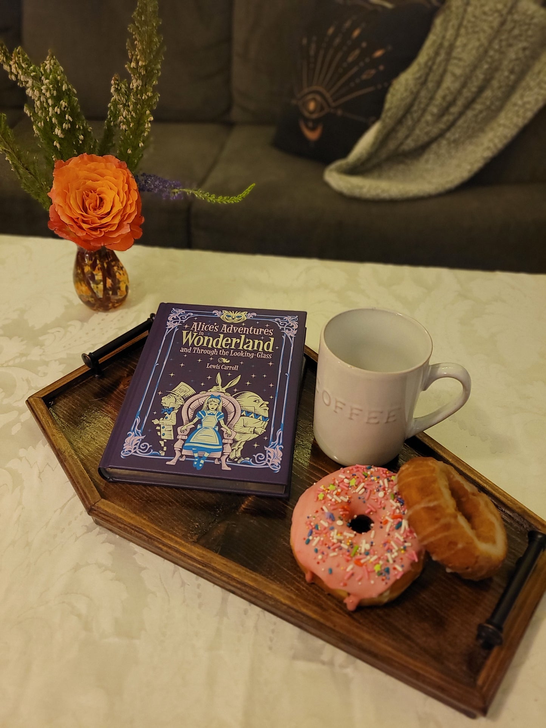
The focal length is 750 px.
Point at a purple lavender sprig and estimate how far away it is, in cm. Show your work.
Pixel: (160, 186)
Edge pixels: (135, 178), (187, 193)
Apparent size = sqrt((187 - 135)**2 + (193 - 178)**2) = 54 px
Actual size ~ 5.4 cm
Depth = focal length * actual size / apparent size = 750 * 5.4 / 54 = 75.0 cm
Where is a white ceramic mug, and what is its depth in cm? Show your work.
Pixel: (375, 386)
Edge pixels: (347, 464), (399, 314)
Apparent size = sqrt((399 - 347)**2 + (464 - 314)**2) = 159 px
Actual size ~ 12.8 cm
Depth = focal length * actual size / apparent size = 750 * 12.8 / 159 = 60.4 cm
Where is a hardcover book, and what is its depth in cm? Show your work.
Pixel: (211, 402)
Edge pixels: (139, 483), (294, 311)
Apparent size = sqrt((294 - 139)**2 + (483 - 311)**2) = 232 px
Actual size ~ 20.1 cm
Depth = focal length * actual size / apparent size = 750 * 20.1 / 232 = 65.0 cm
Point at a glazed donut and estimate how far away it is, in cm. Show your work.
Pixel: (356, 537)
Edge pixels: (328, 475), (385, 602)
Apparent size = sqrt((385 - 328)**2 + (602 - 475)**2) = 139 px
Actual size ~ 10.1 cm
Depth = focal length * actual size / apparent size = 750 * 10.1 / 139 = 54.5 cm
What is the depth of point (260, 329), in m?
0.72
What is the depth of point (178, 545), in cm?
56.6
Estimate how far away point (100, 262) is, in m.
0.77
